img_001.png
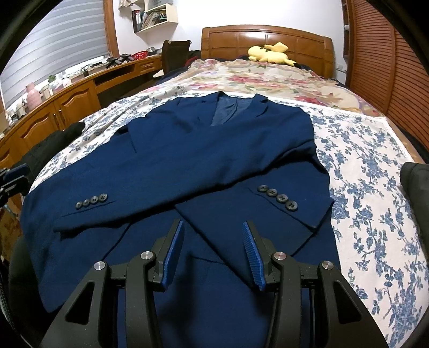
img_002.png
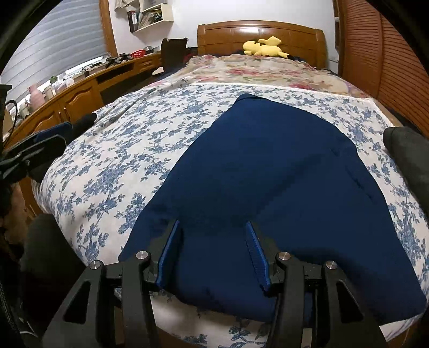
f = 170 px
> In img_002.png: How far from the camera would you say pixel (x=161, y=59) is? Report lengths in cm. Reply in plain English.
104.9 centimeters, roughly.
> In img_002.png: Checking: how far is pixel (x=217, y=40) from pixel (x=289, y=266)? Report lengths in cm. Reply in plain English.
I'd say 201.2 centimeters.
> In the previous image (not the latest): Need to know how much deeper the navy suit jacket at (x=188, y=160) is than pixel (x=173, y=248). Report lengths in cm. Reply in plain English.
Looks like 13.9 centimeters.
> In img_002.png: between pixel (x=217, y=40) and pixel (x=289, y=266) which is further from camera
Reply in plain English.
I think pixel (x=217, y=40).
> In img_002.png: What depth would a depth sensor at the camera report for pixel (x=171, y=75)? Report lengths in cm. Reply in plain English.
110.8 centimeters or so.
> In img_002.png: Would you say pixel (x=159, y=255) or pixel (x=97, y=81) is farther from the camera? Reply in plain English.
I think pixel (x=97, y=81).
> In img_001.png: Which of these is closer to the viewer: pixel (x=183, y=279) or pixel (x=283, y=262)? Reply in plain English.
Pixel (x=283, y=262), it seems.
